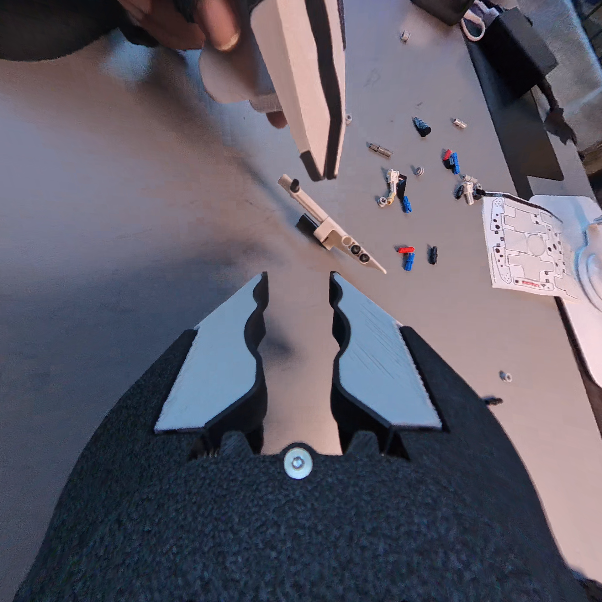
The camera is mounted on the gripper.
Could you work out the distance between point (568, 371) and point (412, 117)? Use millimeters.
302
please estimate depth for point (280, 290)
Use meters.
0.17
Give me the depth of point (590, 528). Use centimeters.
21
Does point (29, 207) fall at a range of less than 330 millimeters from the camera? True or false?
True
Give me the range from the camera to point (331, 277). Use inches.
5
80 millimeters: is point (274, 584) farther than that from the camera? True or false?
False
